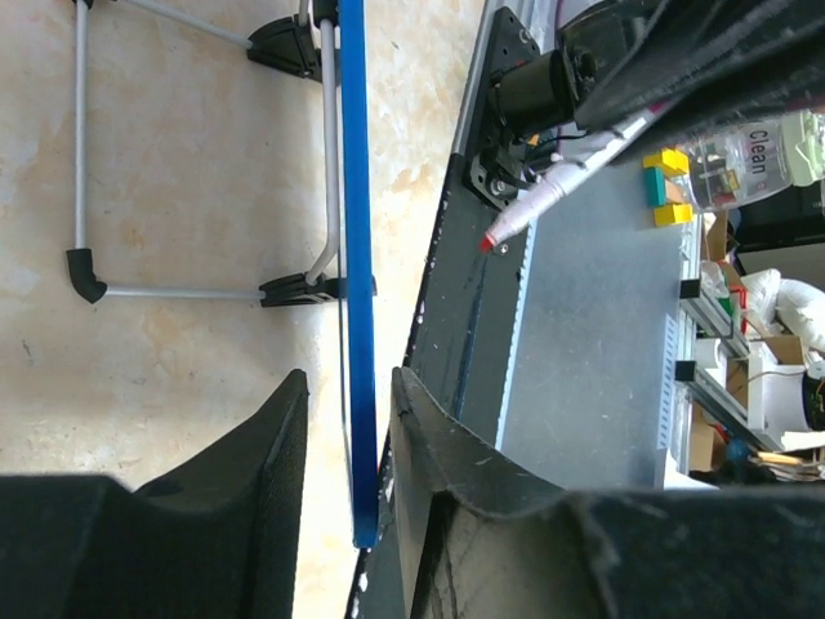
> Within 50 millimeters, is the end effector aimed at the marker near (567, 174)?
Nope
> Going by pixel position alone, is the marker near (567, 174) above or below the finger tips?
Above
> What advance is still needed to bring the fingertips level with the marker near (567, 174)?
74 millimeters
